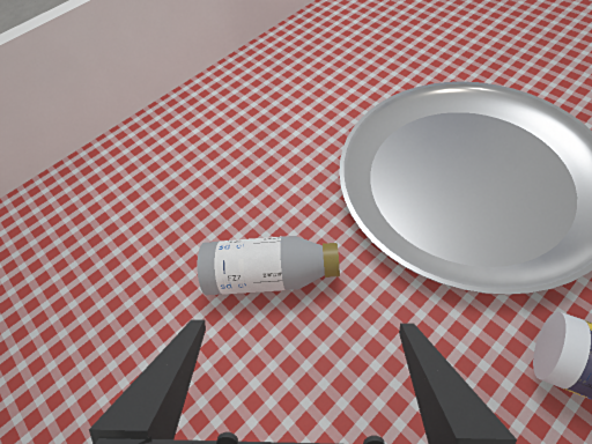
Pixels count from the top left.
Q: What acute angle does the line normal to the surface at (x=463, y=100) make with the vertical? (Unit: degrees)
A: 26 degrees
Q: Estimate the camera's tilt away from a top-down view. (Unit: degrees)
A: 33 degrees
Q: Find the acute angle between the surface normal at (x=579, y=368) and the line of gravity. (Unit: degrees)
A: 41 degrees
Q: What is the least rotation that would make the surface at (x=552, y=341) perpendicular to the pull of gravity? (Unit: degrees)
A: 90 degrees
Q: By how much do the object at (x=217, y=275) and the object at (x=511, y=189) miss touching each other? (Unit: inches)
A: 1 in
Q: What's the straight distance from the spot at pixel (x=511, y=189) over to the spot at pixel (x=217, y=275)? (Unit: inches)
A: 12 in
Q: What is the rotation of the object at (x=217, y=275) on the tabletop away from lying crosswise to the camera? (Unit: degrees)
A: 2 degrees
